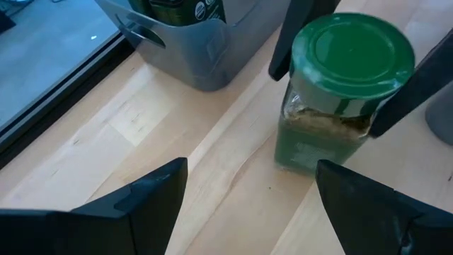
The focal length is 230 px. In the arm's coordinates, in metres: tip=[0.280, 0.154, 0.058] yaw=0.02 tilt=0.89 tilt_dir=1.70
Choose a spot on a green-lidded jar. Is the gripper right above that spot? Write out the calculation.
Green-lidded jar: at (340, 92)
Where the gripper would land: (256, 203)
Offset right in the picture ≈ 0.034 m
Offset up in the picture ≈ 0.012 m
Picture right, in the arm's axes = (cos(yaw), sin(yaw)) = (cos(0.02), sin(0.02)) = (1.000, 0.020)
Picture up, in the arm's axes = (-sin(yaw), cos(yaw)) = (-0.020, 1.000)
Move = offset right · picture right + offset up · picture up = 0.034 · (1.000, 0.020) + 0.012 · (-0.020, 1.000) = (0.034, 0.013) m
New position = tip + move = (0.280, 0.154) + (0.034, 0.013) = (0.314, 0.167) m
Length of the move = √(0.034² + 0.013²) = 0.036 m
Lined up (within 0.02 m)? 0.036 ≥ 0.02, so no
